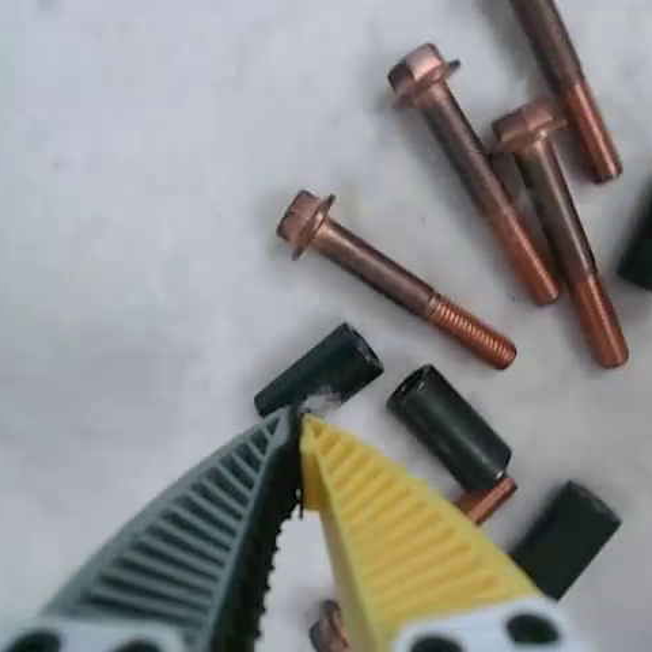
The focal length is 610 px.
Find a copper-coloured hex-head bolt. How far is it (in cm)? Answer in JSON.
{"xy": [417, 78], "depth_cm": 16.2}
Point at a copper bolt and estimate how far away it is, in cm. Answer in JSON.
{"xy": [541, 21], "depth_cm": 17.0}
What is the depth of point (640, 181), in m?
0.178
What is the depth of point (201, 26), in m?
0.182
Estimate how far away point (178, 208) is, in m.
0.185
